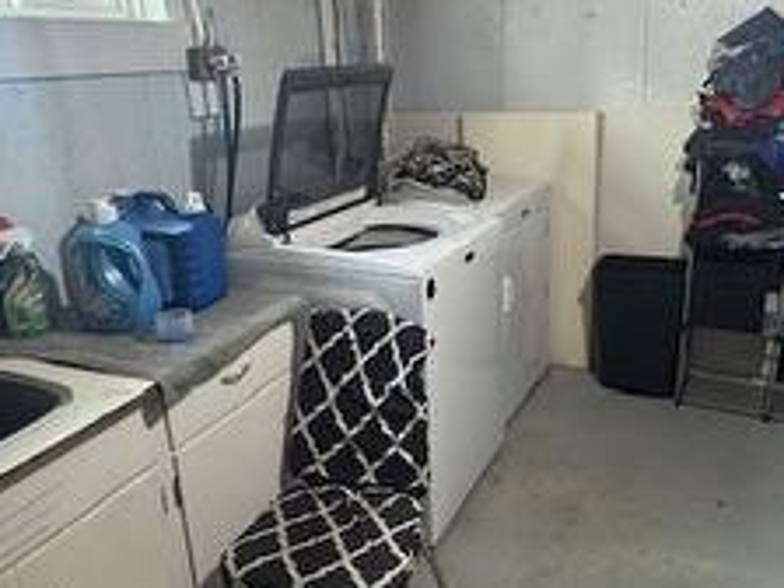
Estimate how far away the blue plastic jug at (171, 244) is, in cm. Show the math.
Edges: (139, 190), (202, 310)
Actual span ≈ 34.4 cm
Span in the image = sqrt((202 - 139)^2 + (310 - 190)^2) = 136 px
Focal length ≈ 730 px
Depth = focal length * actual span / span in the image = 730 * 34.4 / 136 = 184.6 cm
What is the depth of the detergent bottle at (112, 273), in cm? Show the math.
Edges: (110, 196), (110, 333)
Actual span ≈ 32.0 cm
Span in the image = 333 - 196 = 137 px
Depth = focal length * actual span / span in the image = 730 * 32.0 / 137 = 170.5 cm
